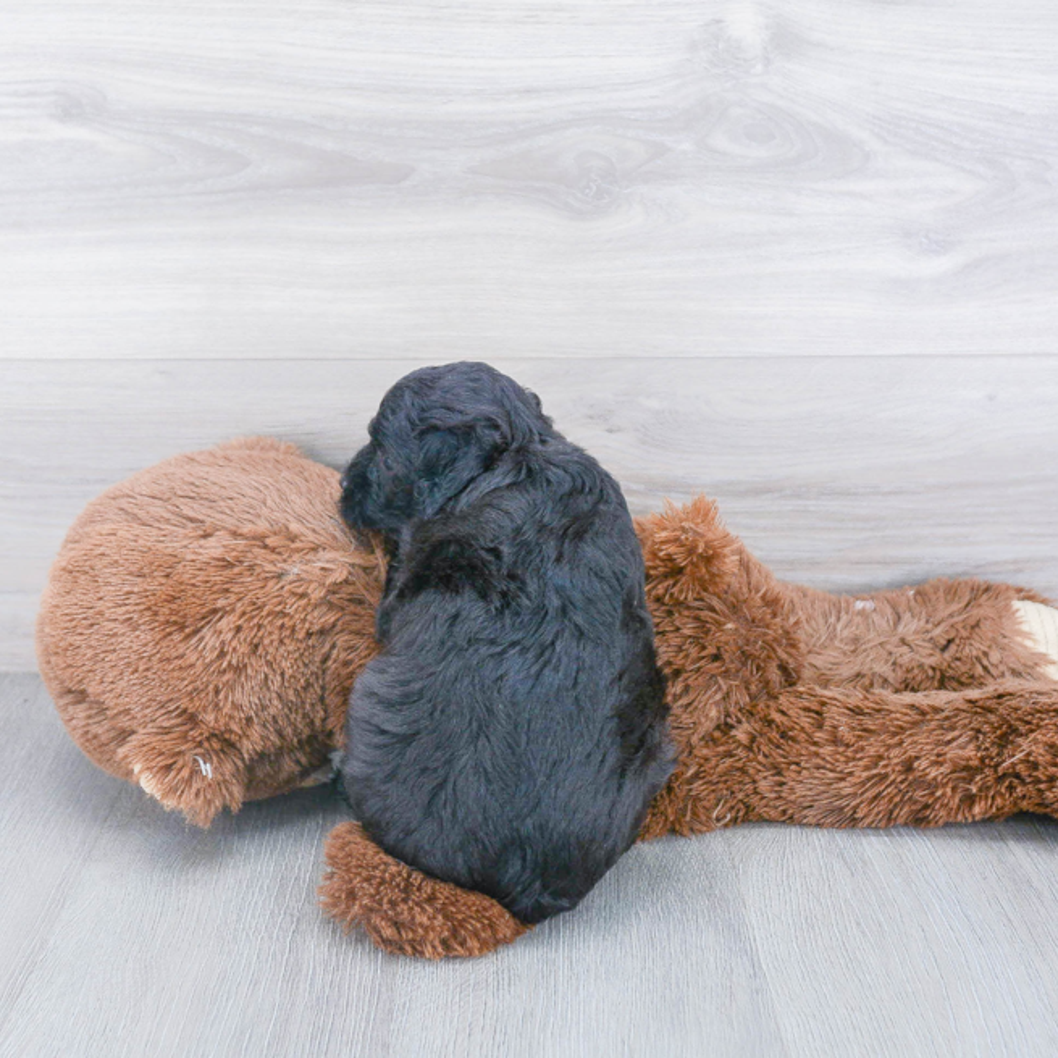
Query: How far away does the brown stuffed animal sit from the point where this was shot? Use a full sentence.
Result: The camera's distance to the brown stuffed animal comes out to 74.6 cm.
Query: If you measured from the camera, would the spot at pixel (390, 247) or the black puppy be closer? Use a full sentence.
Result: Looking at the spot at pixel (390, 247) and the black puppy, the camera sits closer to the black puppy.
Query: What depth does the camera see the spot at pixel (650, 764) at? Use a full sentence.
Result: From the viewpoint of this photo, the spot at pixel (650, 764) is 67.0 cm away.
